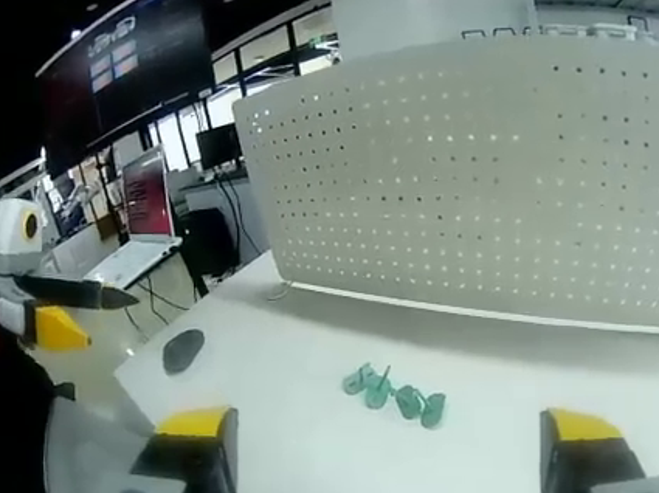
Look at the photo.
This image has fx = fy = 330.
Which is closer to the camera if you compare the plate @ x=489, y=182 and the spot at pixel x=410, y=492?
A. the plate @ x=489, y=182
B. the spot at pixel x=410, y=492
B. the spot at pixel x=410, y=492
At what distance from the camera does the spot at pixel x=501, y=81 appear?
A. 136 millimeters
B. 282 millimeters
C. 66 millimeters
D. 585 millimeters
B. 282 millimeters
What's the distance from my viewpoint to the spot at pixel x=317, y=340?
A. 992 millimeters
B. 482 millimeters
B. 482 millimeters
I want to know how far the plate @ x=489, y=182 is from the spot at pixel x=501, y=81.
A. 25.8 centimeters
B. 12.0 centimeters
B. 12.0 centimeters
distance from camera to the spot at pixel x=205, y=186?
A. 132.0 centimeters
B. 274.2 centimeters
B. 274.2 centimeters
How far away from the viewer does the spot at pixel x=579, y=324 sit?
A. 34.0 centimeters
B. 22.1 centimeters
A. 34.0 centimeters
